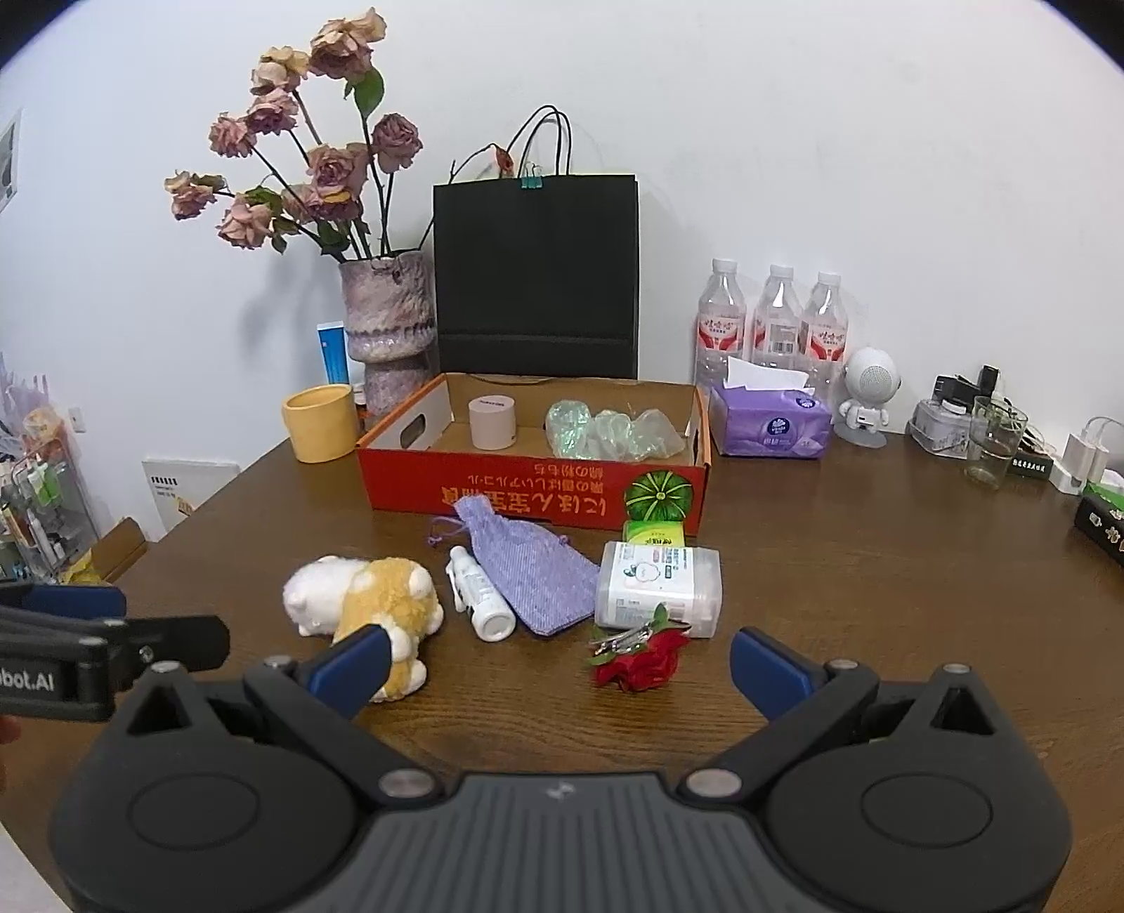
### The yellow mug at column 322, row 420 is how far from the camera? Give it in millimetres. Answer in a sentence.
The depth of the yellow mug at column 322, row 420 is 583 mm.

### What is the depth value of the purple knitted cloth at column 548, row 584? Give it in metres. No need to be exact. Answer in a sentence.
From the lens, the purple knitted cloth at column 548, row 584 is about 0.36 m away.

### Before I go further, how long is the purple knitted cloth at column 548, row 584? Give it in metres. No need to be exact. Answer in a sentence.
At full length, the purple knitted cloth at column 548, row 584 measures close to 0.12 m.

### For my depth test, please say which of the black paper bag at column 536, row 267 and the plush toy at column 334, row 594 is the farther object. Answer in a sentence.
Ranking the black paper bag at column 536, row 267 and the plush toy at column 334, row 594 by depth, the farther comes out as the black paper bag.

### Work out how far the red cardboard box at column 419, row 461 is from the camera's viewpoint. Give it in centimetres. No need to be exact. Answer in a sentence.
The z-distance from the camera to the red cardboard box at column 419, row 461 is 46 cm.

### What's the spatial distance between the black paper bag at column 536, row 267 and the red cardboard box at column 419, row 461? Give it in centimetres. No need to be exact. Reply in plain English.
Straight-line distance, the black paper bag at column 536, row 267 to the red cardboard box at column 419, row 461: 28 cm.

